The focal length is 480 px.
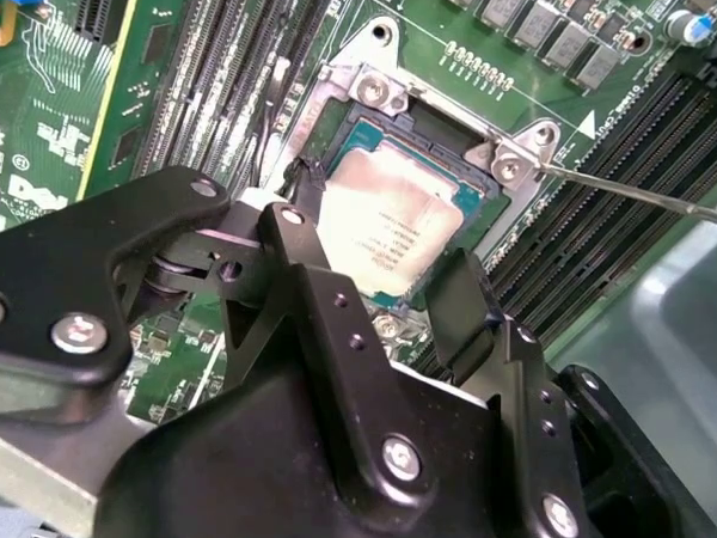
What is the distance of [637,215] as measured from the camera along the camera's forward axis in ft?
0.501

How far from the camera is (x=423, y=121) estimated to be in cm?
13.9

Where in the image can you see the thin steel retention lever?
[636, 196]

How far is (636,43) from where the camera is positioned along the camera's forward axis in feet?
0.419

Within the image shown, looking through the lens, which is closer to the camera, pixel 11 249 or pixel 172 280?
pixel 11 249

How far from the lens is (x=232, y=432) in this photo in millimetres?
63

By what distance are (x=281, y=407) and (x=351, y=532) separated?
0.78 inches

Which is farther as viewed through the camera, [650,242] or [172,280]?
[650,242]

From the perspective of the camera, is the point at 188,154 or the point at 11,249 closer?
the point at 11,249

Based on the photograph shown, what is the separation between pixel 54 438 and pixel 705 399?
0.156m

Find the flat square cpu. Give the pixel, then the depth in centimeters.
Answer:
(393, 219), 14.8 centimeters

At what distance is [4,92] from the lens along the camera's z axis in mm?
137

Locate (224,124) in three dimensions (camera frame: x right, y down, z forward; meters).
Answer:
(-0.040, -0.043, 0.139)

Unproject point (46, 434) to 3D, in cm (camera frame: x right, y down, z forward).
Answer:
(-4.0, 2.1, 6.0)

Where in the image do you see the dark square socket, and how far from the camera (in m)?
(439, 129), 0.140 m

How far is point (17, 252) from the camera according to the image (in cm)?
6.8

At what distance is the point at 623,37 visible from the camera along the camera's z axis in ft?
0.416

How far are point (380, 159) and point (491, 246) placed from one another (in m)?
0.051

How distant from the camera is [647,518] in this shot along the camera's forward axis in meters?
0.097

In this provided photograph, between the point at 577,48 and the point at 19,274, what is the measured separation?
0.134 m
